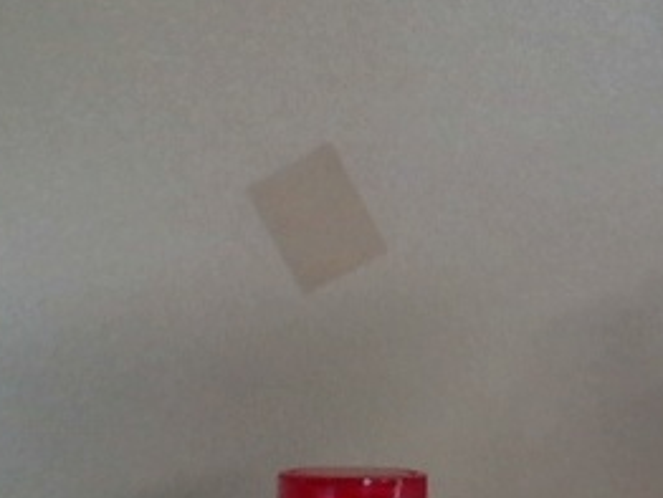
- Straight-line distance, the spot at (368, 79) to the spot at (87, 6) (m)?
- About 0.067 meters
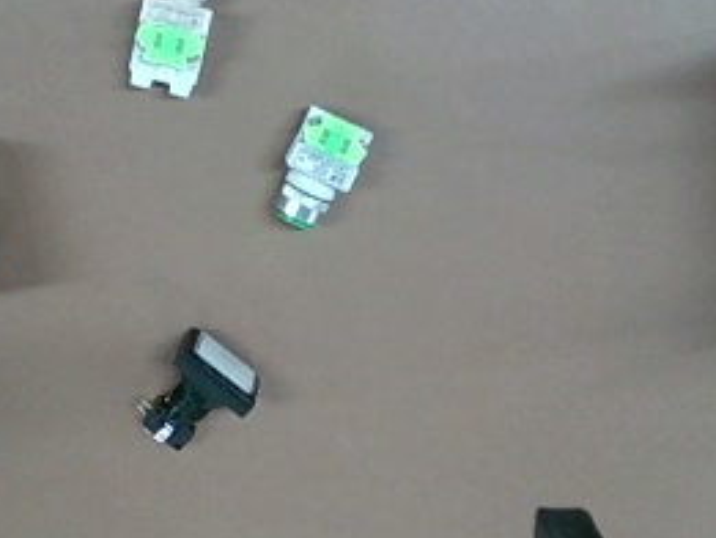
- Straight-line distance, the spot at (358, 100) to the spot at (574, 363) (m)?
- About 0.203 meters
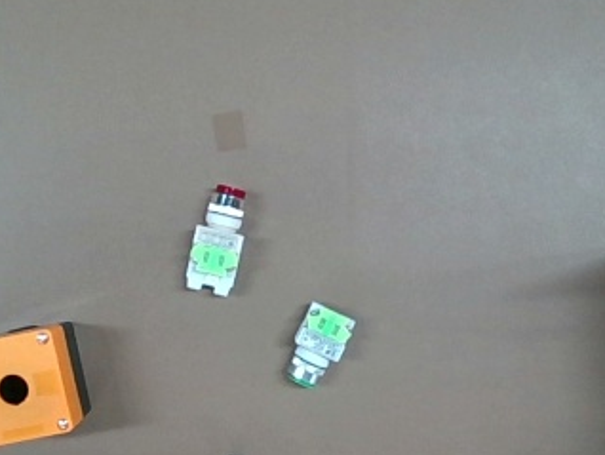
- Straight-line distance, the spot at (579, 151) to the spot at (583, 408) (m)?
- About 0.214 meters
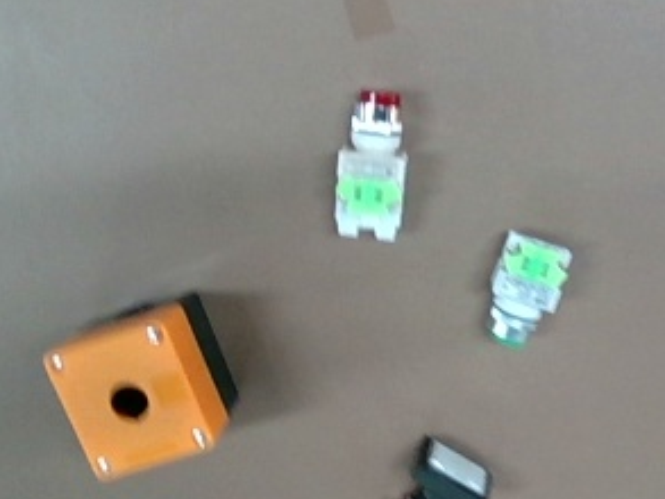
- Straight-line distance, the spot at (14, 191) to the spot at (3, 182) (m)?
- About 0.008 meters
